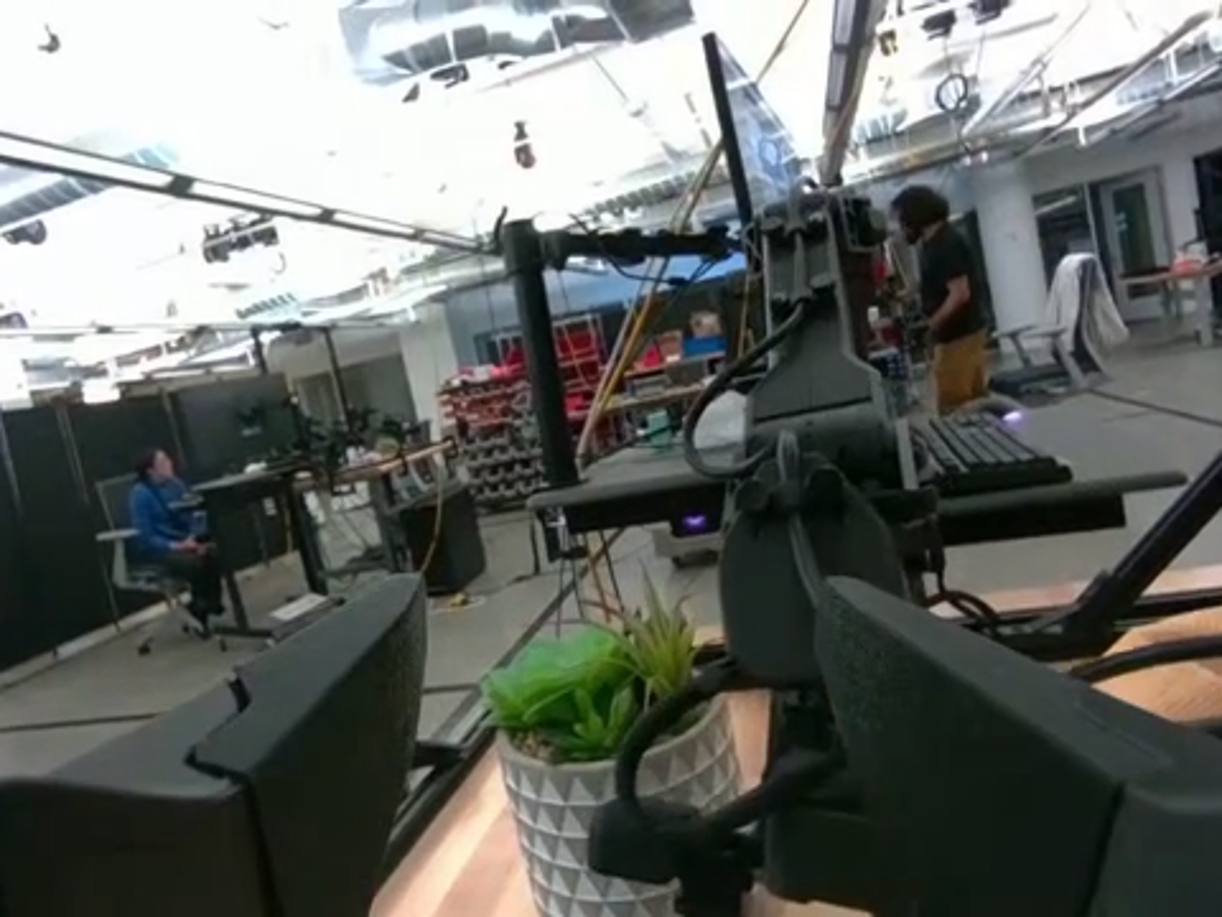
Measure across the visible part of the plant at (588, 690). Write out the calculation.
Actual size ≈ 12.2 cm
Edge pixels: (510, 738), (691, 628)
Size in the image = √((691 - 510)² + (738 - 628)²) = 212 px
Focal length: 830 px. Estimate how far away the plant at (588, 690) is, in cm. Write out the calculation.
Depth = focal length · actual size / size in the image = 830 · 12.2 / 212 = 47.8 cm
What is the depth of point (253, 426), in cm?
518.5
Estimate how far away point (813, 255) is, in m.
0.409
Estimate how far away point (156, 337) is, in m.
5.774
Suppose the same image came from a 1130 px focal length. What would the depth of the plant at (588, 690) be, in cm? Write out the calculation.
Depth = focal length · actual size / size in the image = 1130 · 12.2 / 212 = 65.0 cm
